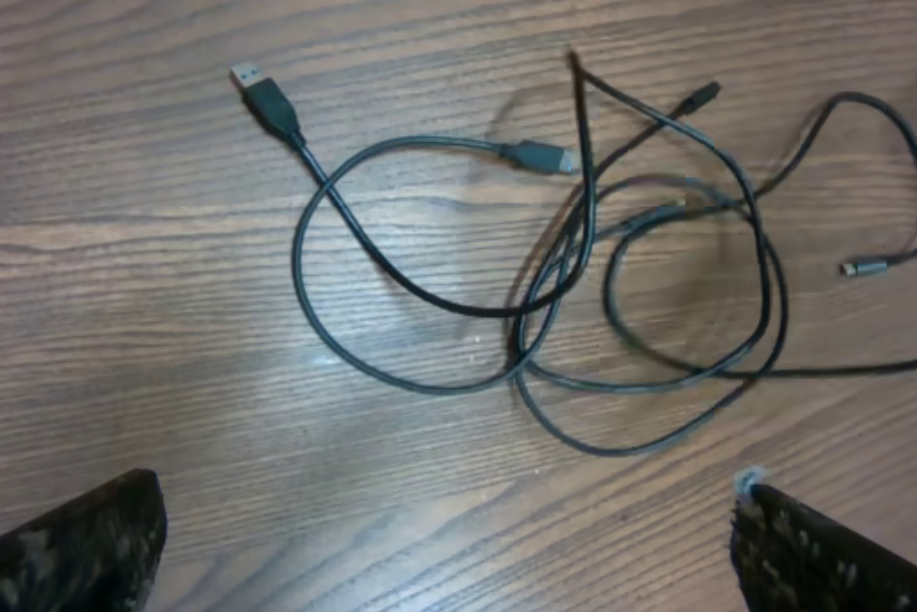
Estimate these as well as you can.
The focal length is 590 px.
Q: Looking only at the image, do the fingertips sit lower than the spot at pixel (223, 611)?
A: no
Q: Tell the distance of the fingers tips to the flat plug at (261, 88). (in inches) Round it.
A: 10
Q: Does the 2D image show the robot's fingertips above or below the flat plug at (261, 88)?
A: below
